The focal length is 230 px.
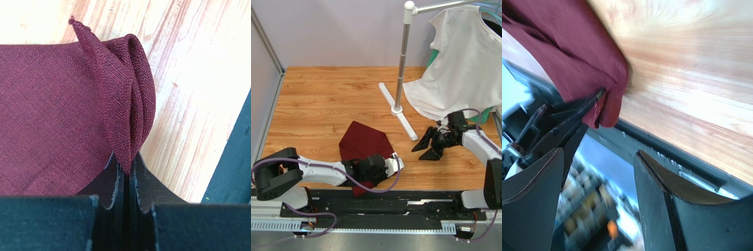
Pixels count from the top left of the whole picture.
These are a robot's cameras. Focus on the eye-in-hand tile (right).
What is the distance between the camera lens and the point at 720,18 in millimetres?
125

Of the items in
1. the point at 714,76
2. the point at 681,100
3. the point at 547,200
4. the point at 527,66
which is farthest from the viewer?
the point at 527,66

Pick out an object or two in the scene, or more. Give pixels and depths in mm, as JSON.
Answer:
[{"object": "napkin", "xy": [572, 52], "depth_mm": 252}]

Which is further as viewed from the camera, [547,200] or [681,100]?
[681,100]

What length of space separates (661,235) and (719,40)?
11.0 cm

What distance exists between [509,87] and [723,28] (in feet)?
2.494

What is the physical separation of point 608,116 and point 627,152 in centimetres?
18.4

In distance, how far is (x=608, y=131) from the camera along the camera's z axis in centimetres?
41.9

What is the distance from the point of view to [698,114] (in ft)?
0.653

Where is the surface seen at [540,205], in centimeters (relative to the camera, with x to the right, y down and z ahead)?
(-3.6, 3.3, 8.9)

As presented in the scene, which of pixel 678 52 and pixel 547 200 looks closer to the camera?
pixel 547 200

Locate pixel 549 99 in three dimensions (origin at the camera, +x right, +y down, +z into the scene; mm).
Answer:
(-203, -68, 563)

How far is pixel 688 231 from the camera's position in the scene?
0.060 m

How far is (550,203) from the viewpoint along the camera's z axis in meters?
0.106

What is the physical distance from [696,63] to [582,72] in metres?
0.145

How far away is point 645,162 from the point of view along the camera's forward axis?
11.2 cm

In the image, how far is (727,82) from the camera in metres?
0.154

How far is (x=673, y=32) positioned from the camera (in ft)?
0.501
